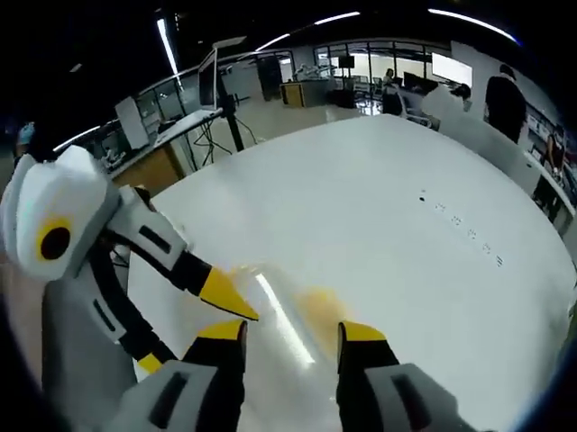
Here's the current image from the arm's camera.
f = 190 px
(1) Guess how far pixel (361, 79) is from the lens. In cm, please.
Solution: 335.0
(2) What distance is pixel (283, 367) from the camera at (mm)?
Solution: 165
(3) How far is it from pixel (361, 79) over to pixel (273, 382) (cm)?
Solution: 539.7
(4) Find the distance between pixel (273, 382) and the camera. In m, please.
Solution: 0.153
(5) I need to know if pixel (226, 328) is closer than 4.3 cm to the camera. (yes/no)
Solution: No
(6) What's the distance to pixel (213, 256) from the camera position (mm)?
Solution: 282
